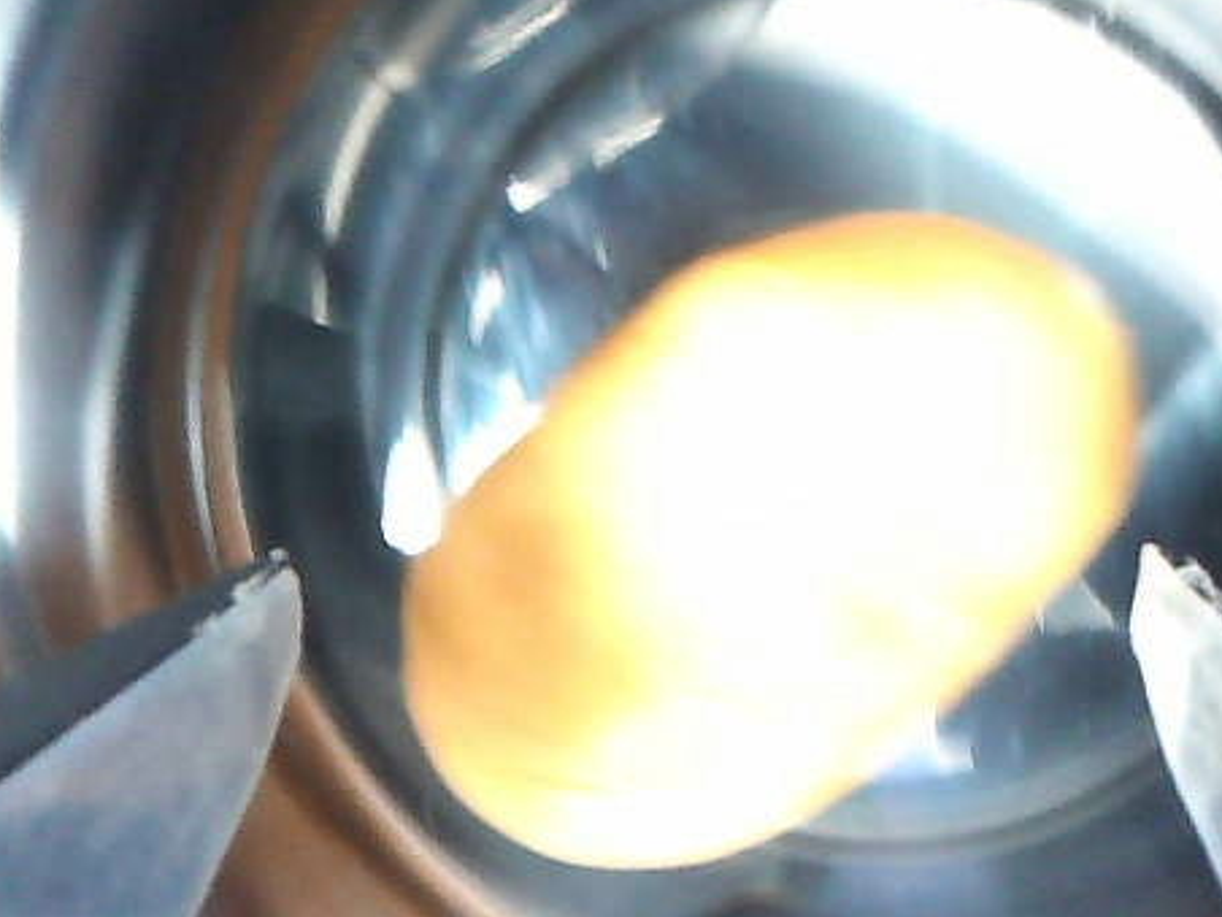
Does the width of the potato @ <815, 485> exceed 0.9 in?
Yes.
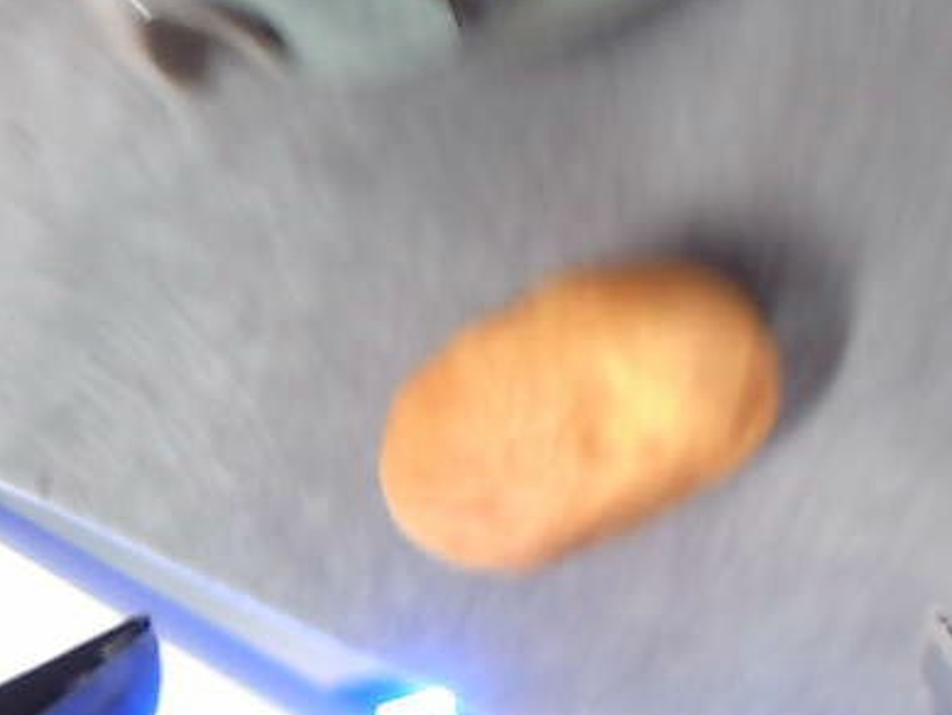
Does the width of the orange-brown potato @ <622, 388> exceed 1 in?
Yes.
